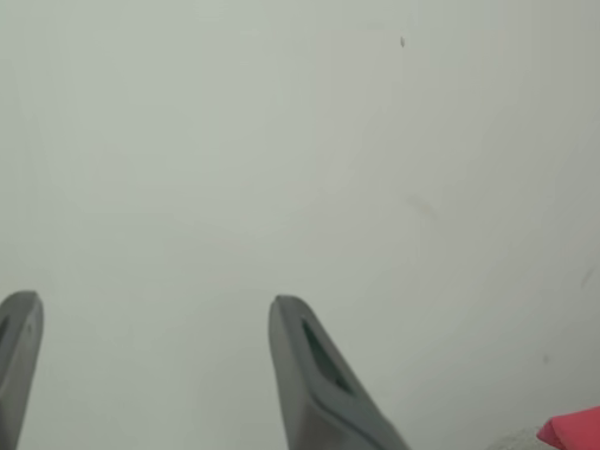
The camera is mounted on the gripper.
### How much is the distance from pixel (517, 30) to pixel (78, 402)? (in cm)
62.4 centimetres

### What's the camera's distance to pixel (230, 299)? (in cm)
65.3 centimetres

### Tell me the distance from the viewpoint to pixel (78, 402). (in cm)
69.1 centimetres

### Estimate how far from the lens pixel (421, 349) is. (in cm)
67.2 centimetres

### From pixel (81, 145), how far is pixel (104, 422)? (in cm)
35.6 centimetres

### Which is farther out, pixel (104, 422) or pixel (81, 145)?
Pixel (104, 422)

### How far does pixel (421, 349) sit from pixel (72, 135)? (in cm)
44.8 centimetres

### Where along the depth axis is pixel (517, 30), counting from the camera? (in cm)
58.3 centimetres

